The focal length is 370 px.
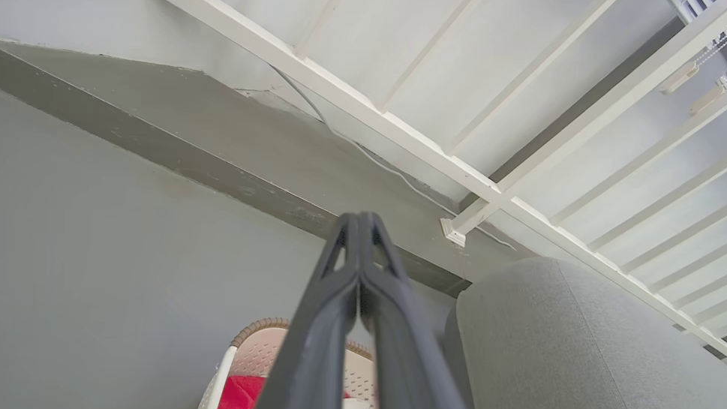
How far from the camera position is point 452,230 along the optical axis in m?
1.030

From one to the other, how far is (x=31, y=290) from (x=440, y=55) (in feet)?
3.160

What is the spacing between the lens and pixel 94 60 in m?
0.619

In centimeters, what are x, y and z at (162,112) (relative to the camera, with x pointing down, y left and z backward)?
(-16.7, 36.6, -64.4)

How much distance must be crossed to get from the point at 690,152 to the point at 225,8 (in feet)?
4.036

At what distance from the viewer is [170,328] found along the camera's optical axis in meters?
0.494

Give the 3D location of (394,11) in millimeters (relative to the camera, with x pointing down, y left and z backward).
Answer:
(-469, -74, -891)

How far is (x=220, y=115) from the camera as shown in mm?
746

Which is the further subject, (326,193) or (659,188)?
(659,188)

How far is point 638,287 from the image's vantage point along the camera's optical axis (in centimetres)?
121.9

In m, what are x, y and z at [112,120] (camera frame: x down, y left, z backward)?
(-0.144, 0.429, -0.596)

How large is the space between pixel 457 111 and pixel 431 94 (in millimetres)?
101

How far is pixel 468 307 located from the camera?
2.418 feet

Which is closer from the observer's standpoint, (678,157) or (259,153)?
(259,153)

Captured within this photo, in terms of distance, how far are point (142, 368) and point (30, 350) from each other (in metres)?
0.124

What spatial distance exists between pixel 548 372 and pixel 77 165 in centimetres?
79.6

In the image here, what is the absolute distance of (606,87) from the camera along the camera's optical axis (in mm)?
1039

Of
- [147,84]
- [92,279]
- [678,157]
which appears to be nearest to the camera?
[92,279]

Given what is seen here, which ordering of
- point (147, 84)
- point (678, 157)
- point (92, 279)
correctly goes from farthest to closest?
point (678, 157) > point (147, 84) > point (92, 279)

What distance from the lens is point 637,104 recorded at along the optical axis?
1.000 m

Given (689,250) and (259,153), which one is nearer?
(259,153)

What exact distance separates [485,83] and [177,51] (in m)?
0.786

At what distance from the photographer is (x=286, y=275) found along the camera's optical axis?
0.682 meters
